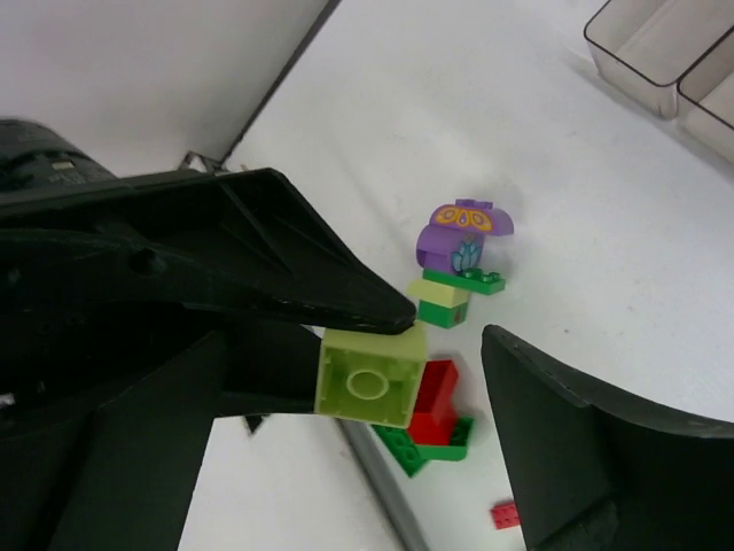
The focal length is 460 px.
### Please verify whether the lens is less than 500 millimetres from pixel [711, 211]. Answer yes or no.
Yes.

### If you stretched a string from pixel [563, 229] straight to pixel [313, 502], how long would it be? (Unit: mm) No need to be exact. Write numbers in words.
Three hundred seventy-eight millimetres.

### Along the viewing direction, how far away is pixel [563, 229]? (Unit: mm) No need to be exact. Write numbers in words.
Three hundred sixty-seven millimetres.

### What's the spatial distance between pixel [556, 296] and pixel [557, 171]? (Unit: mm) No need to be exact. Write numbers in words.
One hundred four millimetres.

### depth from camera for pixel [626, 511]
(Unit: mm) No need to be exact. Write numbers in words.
Sixty-six millimetres.

